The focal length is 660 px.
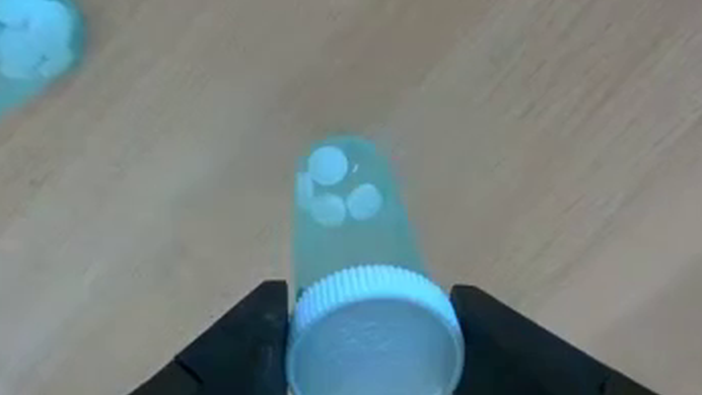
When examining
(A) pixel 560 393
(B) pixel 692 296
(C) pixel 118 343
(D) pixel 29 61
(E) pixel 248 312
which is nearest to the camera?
(A) pixel 560 393

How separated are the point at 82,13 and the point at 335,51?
2.24 inches

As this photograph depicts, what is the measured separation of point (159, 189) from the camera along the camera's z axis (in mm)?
159

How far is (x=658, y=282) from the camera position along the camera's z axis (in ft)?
1.085

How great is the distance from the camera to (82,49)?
0.477 ft

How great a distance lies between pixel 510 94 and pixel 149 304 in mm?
106

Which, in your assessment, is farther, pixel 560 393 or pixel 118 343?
pixel 118 343

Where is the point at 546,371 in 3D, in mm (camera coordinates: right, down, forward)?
(22, 20, 75)

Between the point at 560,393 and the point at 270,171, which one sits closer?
the point at 560,393

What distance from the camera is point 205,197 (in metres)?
0.159

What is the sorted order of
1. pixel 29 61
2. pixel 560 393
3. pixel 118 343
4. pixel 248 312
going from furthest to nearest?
1. pixel 118 343
2. pixel 29 61
3. pixel 248 312
4. pixel 560 393

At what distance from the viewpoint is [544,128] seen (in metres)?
0.150

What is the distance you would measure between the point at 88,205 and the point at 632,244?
0.259 metres

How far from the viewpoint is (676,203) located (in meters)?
0.314

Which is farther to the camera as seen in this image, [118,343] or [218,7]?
[118,343]

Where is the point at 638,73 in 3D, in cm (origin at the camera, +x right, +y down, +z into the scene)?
(6.2, -2.7, 14.5)

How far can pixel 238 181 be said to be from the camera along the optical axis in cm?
15.7

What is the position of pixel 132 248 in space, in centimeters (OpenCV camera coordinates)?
(-5.6, 1.3, 16.5)

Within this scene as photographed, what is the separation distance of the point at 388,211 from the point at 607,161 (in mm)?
54

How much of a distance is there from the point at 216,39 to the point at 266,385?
0.093 metres

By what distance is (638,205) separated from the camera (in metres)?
0.157

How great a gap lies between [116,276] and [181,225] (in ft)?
0.080

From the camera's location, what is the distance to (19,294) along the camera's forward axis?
0.172 meters
